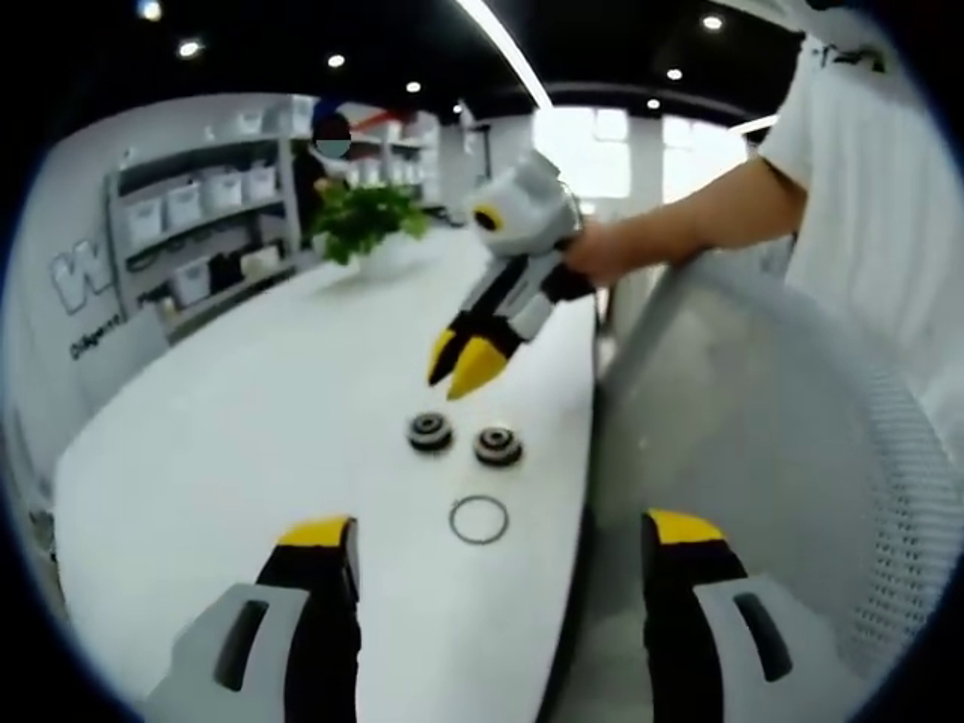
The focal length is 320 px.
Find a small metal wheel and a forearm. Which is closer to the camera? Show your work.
Small metal wheel: at (497, 443), depth ≈ 27.1 cm
Forearm: at (717, 214), depth ≈ 20.4 cm
Depths: 20.4 < 27.1
Closer to the camera: forearm
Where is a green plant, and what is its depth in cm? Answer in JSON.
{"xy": [356, 219], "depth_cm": 72.0}
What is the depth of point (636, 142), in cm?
369.0
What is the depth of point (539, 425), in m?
0.314
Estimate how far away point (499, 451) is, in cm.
26.5
